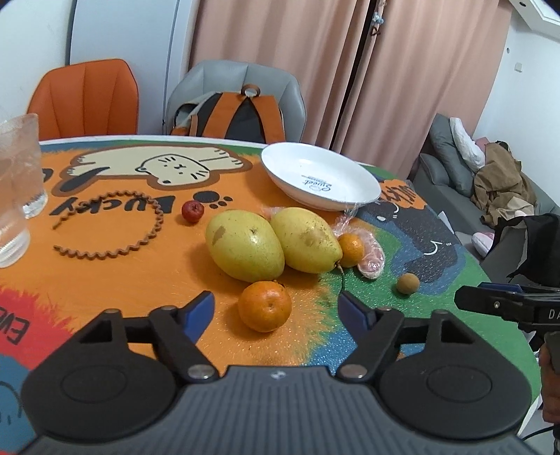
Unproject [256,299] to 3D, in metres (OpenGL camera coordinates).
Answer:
(-0.016, -0.051, -0.195)

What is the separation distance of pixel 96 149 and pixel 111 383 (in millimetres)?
508

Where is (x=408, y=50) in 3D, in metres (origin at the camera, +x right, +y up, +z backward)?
(0.898, 1.245, -1.274)

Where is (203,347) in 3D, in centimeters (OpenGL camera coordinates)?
(-5.8, -9.0, -18.7)

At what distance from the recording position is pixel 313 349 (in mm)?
207

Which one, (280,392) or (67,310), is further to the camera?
(67,310)

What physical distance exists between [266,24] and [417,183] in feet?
5.448

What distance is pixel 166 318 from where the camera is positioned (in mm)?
86

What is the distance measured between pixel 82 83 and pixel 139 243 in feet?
3.125

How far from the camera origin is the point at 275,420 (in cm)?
4.4

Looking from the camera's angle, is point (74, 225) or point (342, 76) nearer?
point (74, 225)

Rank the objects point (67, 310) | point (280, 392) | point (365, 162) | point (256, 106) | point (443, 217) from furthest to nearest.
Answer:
point (365, 162), point (443, 217), point (256, 106), point (67, 310), point (280, 392)

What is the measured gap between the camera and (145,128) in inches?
37.92

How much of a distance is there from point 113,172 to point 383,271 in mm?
423

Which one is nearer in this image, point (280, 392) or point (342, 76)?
point (280, 392)

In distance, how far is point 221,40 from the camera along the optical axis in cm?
116.2

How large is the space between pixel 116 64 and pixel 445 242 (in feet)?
3.912

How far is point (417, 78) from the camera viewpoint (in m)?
1.429

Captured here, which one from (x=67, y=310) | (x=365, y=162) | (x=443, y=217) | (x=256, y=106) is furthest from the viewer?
(x=365, y=162)

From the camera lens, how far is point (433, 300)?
0.930 ft

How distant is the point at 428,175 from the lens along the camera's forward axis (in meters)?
1.817

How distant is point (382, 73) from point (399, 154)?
0.715 meters

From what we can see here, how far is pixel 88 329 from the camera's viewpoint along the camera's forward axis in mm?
70
